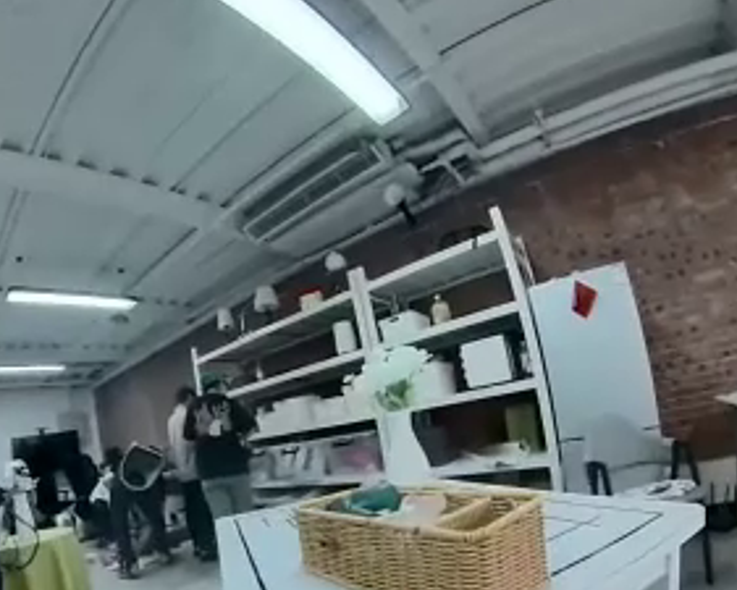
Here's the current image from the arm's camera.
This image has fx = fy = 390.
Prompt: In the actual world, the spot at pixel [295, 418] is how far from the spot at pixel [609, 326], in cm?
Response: 217 cm

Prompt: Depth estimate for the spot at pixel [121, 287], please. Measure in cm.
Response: 389 cm

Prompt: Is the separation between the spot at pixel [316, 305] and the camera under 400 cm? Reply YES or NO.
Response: YES

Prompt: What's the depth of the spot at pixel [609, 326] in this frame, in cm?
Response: 202 cm

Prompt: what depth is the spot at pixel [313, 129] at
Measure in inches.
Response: 108 in

